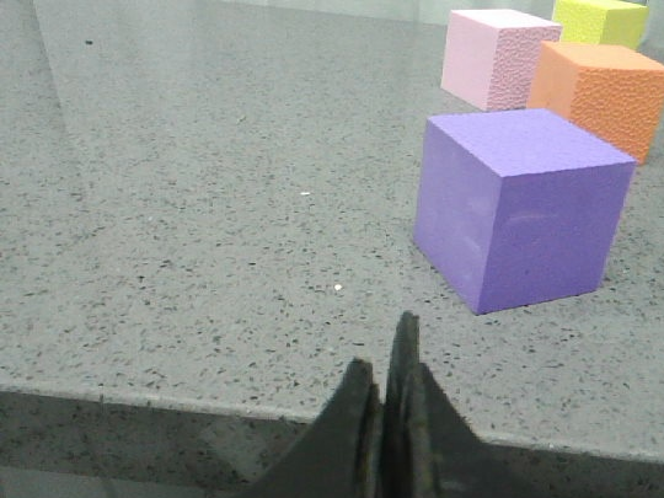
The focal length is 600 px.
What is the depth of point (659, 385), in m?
0.210
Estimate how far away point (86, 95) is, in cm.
41.0
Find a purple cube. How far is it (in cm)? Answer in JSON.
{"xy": [523, 191], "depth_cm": 21.1}
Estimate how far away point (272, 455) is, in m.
0.190
